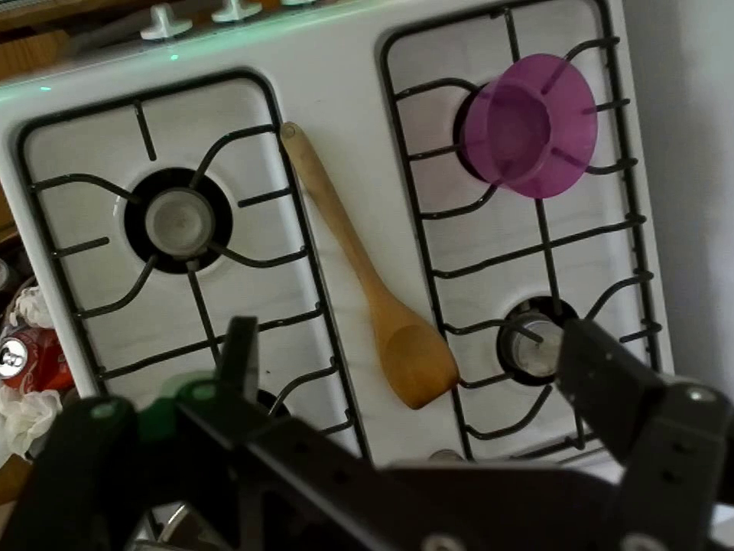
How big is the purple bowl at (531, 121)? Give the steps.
Real span ≈ 11.9 cm
Edge pixels: (511, 189), (556, 57)
Apparent span = √((556 − 511)² + (189 − 57)²) = 139 px
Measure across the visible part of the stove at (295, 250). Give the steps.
Real span ≈ 59.9 cm
Edge pixels: (41, 285), (647, 203)
Apparent span = √((647 − 41)² + (285 − 203)²) = 612 px
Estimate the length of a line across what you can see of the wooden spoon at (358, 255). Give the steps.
Real span ≈ 30.5 cm
Edge pixels: (286, 122), (436, 397)
Apparent span = √((436 − 286)² + (397 − 122)²) = 313 px
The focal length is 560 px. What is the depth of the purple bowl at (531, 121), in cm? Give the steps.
Distance from the camera = focal length × real span / apparent span = 560 × 11.9 / 139 = 47.9 cm
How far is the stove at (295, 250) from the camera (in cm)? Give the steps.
Distance from the camera = focal length × real span / apparent span = 560 × 59.9 / 612 = 54.8 cm
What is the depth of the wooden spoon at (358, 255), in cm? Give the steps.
Distance from the camera = focal length × real span / apparent span = 560 × 30.5 / 313 = 54.6 cm
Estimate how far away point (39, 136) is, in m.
0.496
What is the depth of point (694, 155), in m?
0.593
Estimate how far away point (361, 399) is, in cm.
56.8
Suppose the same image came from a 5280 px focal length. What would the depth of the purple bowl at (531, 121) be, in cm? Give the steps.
Distance from the camera = focal length × real span / apparent span = 5280 × 11.9 / 139 = 452.0 cm
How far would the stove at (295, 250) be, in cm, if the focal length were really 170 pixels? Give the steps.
Distance from the camera = focal length × real span / apparent span = 170 × 59.9 / 612 = 16.6 cm
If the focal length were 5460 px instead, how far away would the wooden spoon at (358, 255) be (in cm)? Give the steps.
Distance from the camera = focal length × real span / apparent span = 5460 × 30.5 / 313 = 532.0 cm
